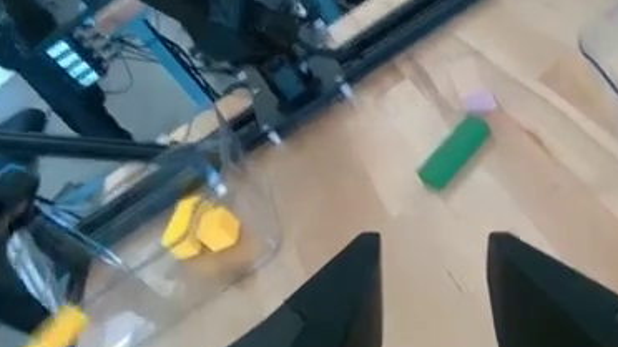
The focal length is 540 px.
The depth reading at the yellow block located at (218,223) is 55.5 centimetres.
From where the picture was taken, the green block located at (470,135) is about 48.6 centimetres away.
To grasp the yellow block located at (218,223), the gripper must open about 4.6 centimetres.
